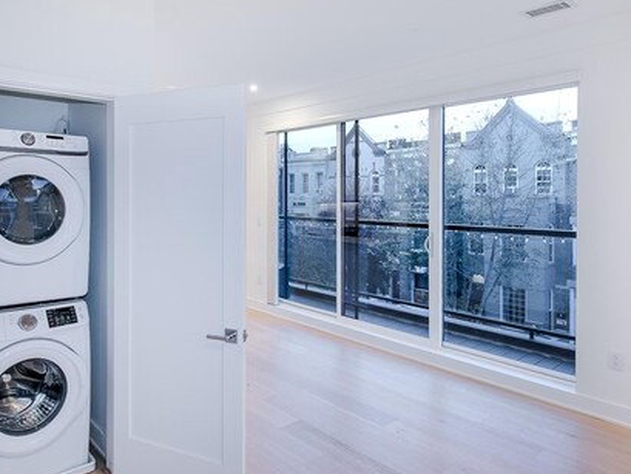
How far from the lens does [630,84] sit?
3607 mm

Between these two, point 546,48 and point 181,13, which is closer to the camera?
point 181,13

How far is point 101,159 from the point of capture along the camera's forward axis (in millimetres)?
2737

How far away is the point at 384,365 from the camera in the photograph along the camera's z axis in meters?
4.67

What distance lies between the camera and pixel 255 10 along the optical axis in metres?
3.32

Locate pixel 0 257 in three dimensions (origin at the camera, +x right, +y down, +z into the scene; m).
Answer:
(-1.49, 0.09, 2.22)

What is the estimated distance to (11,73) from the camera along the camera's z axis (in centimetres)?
215

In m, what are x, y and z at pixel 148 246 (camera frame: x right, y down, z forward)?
(-0.83, 0.05, 2.40)

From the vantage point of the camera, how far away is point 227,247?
2.22 metres

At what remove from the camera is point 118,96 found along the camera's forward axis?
98.4 inches

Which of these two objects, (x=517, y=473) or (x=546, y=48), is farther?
(x=546, y=48)

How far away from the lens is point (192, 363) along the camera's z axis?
230 centimetres

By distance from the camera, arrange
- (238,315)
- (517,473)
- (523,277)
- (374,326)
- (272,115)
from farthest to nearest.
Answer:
1. (272,115)
2. (374,326)
3. (523,277)
4. (517,473)
5. (238,315)

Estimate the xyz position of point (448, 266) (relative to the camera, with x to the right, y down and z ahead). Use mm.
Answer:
(1208, 283, 4836)

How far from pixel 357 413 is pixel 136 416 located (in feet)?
5.51

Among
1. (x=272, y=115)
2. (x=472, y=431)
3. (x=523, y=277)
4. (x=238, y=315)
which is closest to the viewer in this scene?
(x=238, y=315)

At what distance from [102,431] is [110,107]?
1.82 m

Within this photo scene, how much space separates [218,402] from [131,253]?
853 mm

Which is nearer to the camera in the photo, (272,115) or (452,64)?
(452,64)

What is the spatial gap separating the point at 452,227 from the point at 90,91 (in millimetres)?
3397

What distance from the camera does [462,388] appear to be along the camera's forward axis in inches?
164

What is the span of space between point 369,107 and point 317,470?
357cm

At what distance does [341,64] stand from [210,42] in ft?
4.30
